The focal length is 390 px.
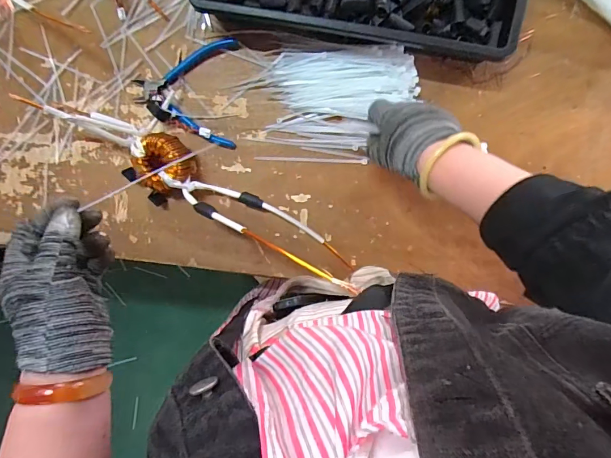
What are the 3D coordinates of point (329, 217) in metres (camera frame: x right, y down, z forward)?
(0.032, -0.015, 0.519)

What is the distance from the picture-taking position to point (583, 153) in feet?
1.600

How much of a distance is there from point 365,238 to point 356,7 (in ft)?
0.902

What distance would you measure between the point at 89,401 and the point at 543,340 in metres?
0.308

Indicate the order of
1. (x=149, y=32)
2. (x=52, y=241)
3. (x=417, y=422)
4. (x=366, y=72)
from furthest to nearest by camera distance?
(x=149, y=32), (x=366, y=72), (x=52, y=241), (x=417, y=422)

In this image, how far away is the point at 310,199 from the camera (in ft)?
1.704

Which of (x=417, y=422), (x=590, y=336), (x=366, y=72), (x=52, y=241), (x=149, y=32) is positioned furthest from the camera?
(x=149, y=32)

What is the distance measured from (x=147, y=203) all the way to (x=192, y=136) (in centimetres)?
10.8

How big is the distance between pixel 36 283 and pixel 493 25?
1.666 feet

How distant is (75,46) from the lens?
52.8 centimetres

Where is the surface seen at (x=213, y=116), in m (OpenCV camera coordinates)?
(-0.123, -0.150, 0.522)

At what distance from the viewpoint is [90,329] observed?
291 mm

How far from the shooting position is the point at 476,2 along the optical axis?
1.458 feet

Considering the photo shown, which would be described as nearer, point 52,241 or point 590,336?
point 590,336

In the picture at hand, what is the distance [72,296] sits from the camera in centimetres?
28.3

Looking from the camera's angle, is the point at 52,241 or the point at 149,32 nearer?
the point at 52,241

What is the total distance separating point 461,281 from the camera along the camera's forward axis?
510 millimetres

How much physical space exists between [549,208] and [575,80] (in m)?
0.282

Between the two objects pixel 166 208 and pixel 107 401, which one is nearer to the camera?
pixel 107 401

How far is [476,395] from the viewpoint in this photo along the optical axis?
158 mm

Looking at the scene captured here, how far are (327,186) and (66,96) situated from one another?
37.5cm

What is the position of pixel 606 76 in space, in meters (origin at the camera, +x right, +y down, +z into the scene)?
(0.365, -0.185, 0.474)

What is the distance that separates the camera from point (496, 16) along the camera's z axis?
0.444m
